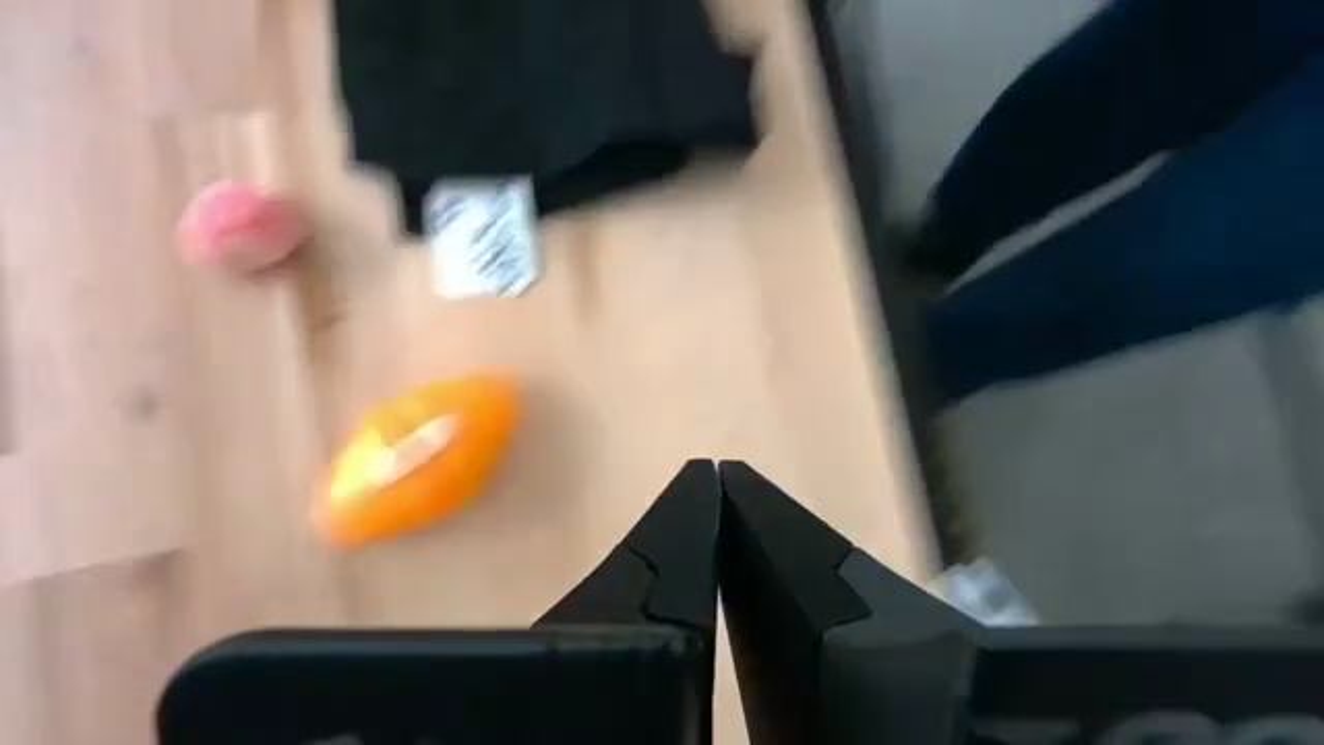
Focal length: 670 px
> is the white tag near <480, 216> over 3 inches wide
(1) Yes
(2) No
2
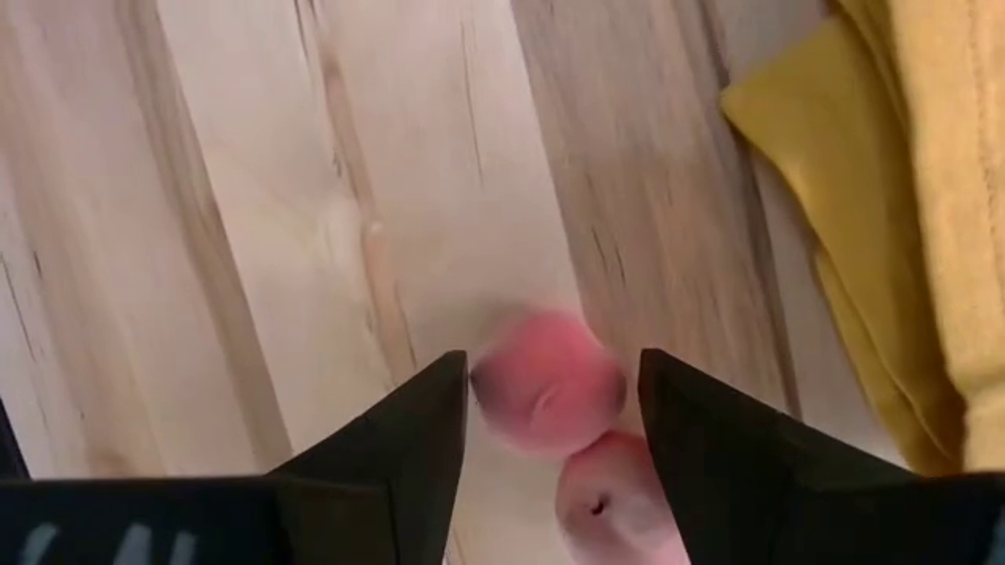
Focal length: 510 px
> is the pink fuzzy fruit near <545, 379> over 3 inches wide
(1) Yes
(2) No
2
